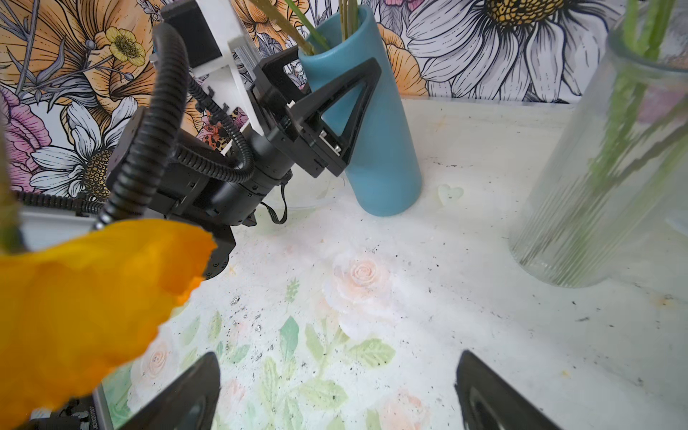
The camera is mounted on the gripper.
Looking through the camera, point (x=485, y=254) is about 281 mm away.
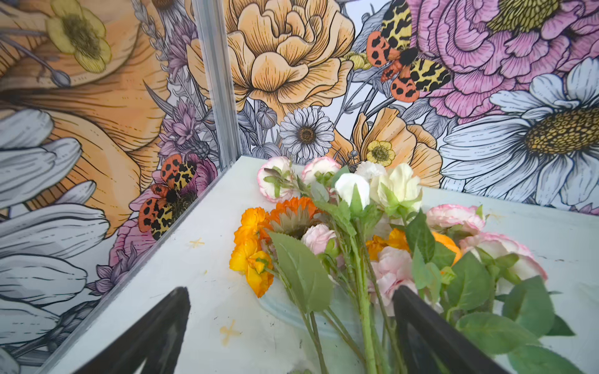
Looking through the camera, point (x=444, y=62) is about 351 mm away.
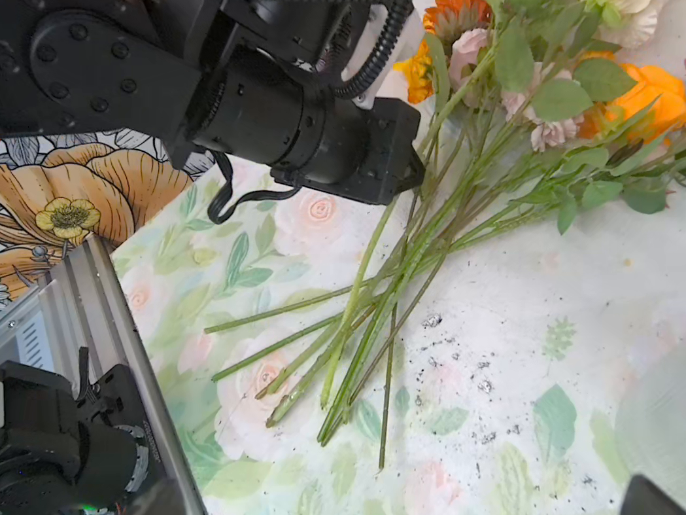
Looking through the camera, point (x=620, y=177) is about 328 mm away.
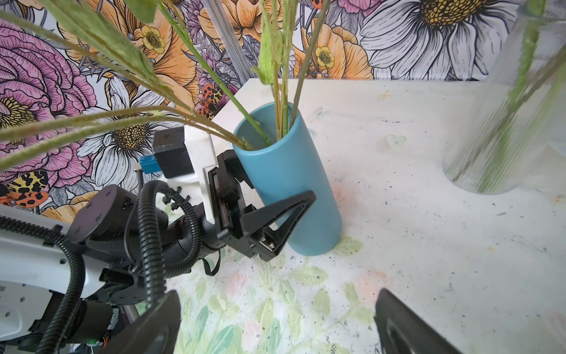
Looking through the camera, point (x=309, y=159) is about 203 mm away.
